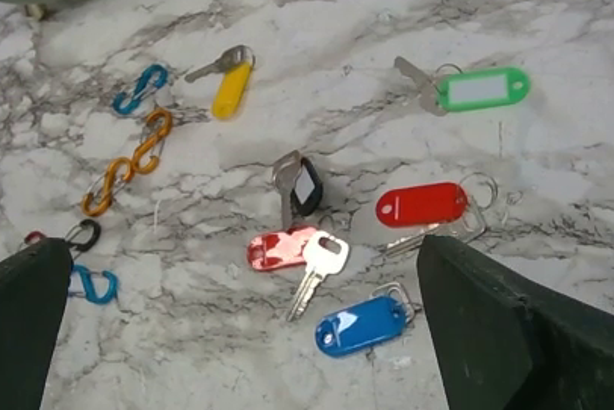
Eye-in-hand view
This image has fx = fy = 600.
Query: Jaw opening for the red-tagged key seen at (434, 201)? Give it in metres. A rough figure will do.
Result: Close to 0.02 metres.
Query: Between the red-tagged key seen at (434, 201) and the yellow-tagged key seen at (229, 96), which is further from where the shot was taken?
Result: The yellow-tagged key is the more distant one.
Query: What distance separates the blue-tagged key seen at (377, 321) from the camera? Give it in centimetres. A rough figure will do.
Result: Depth: 30 centimetres.
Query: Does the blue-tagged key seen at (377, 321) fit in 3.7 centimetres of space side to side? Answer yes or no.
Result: yes
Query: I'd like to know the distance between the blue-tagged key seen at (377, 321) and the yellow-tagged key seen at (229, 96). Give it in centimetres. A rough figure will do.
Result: Best guess: 19 centimetres.
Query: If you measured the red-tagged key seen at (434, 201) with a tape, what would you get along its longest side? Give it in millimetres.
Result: About 48 millimetres, I think.
